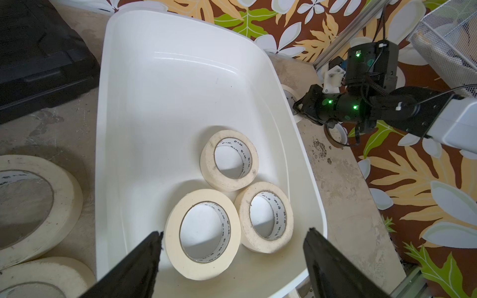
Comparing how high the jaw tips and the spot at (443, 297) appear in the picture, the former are higher.
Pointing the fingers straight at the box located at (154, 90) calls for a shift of 17cm left and 3cm up.
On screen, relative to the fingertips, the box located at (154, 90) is higher.
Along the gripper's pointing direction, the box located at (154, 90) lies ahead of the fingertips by 29cm.
